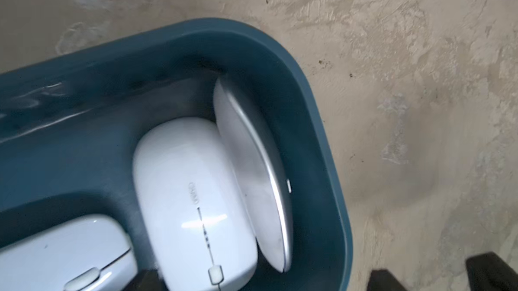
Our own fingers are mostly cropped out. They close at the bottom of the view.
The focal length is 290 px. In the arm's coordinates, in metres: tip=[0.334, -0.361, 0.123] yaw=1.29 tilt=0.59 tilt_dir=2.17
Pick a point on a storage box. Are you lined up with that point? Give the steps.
Storage box: at (45, 135)
Going straight down, the gripper lands at: (219, 215)
Error right in the picture ≈ -0.083 m
Error up in the picture ≈ 0.041 m
Picture right, in the arm's axes = (cos(yaw), sin(yaw)) = (cos(1.29), sin(1.29)) = (0.277, 0.961)
Picture up, in the arm's axes = (-sin(yaw), cos(yaw)) = (-0.961, 0.277)
Move = error right · picture right + error up · picture up = -0.083 · (0.277, 0.961) + 0.041 · (-0.961, 0.277) = (-0.062, -0.068) m
New position = tip + move = (0.334, -0.361) + (-0.062, -0.068) = (0.272, -0.429) m
Distance to move = √((-0.062)² + (-0.068)²) = 0.092 m
Lined up (within 0.02 m)? 0.092 ≥ 0.02, so no
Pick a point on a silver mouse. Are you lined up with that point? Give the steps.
Silver mouse: at (255, 177)
Going straight down, the gripper lands at: (219, 215)
Error right in the picture ≈ 0.015 m
Error up in the picture ≈ 0.022 m
Picture right, in the arm's axes = (cos(yaw), sin(yaw)) = (cos(1.29), sin(1.29)) = (0.277, 0.961)
Picture up, in the arm's axes = (-sin(yaw), cos(yaw)) = (-0.961, 0.277)
Move = error right · picture right + error up · picture up = 0.015 · (0.277, 0.961) + 0.022 · (-0.961, 0.277) = (-0.017, 0.021) m
New position = tip + move = (0.334, -0.361) + (-0.017, 0.021) = (0.317, -0.340) m
Distance to move = √((-0.017)² + 0.021²) = 0.027 m
Lined up (within 0.02 m)? 0.027 ≥ 0.02, so no
